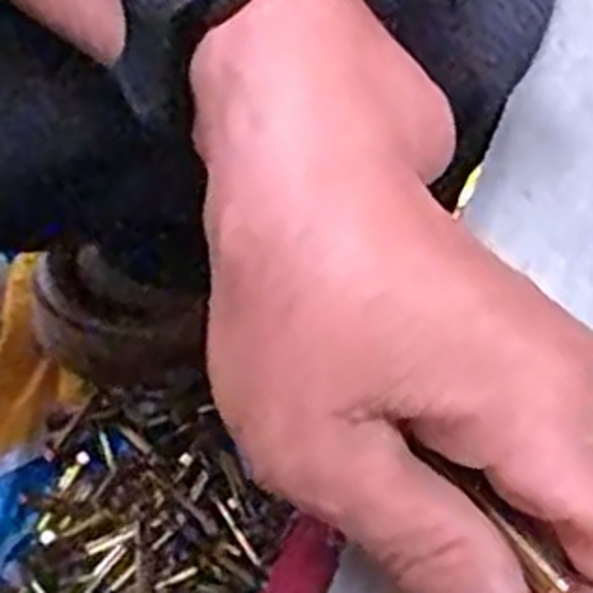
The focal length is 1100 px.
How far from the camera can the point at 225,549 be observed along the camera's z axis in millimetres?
673

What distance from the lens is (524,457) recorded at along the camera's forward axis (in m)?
0.198

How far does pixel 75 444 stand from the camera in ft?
2.317

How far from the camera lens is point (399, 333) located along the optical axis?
20.3 centimetres

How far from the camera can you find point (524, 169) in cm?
29.7

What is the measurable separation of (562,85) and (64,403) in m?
0.479

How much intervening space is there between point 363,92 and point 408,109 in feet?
0.038

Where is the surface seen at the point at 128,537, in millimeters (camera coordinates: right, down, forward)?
(-95, 139, 665)

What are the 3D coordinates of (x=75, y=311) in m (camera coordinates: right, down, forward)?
(-0.125, 0.008, 0.665)

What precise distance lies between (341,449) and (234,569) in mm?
482

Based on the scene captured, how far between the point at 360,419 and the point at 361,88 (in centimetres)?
7.1

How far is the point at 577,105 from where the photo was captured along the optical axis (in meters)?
0.301

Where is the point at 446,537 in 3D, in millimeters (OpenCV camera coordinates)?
(29, 46, 211)

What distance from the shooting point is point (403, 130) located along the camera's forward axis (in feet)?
0.767

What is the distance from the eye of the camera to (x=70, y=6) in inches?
10.95

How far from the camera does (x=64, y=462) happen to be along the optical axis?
703 mm
